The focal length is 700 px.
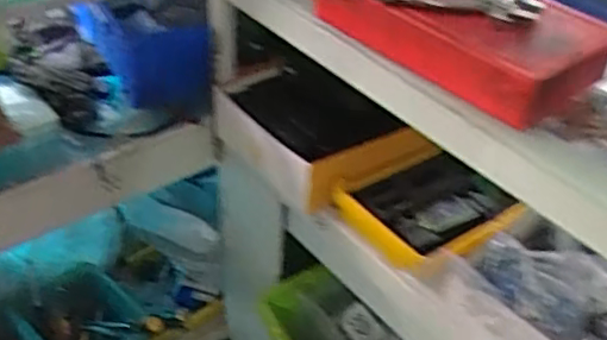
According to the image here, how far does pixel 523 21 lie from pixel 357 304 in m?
0.634

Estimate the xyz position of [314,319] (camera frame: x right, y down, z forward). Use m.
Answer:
(0.019, 0.243, 1.144)

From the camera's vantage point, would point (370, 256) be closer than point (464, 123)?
No

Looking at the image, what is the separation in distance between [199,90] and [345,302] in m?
0.438

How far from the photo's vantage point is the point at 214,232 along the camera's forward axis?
1.264m

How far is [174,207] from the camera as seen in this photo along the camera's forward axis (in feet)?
4.214

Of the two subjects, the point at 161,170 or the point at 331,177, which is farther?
the point at 161,170

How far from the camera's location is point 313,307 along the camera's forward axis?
1.141 m

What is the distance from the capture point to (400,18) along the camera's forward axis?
2.435 ft

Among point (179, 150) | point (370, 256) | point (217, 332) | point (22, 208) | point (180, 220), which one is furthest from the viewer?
point (217, 332)

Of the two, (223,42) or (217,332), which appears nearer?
(223,42)

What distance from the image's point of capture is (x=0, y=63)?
3.865 ft

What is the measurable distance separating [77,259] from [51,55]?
0.440m

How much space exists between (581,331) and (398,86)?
364mm

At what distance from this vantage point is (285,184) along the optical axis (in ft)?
3.385

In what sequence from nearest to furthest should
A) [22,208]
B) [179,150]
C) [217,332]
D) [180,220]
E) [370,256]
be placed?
[370,256] → [22,208] → [179,150] → [180,220] → [217,332]

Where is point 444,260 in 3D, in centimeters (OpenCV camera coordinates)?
(16.9, 10.9, 82.7)

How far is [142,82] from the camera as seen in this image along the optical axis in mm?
1189

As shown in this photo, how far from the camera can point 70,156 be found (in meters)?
1.073

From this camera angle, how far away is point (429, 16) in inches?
27.73

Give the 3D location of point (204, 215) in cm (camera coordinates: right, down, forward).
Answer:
(-18.8, 8.7, 134.8)

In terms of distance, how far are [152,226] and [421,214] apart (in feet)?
1.847

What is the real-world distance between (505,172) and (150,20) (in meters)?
0.649
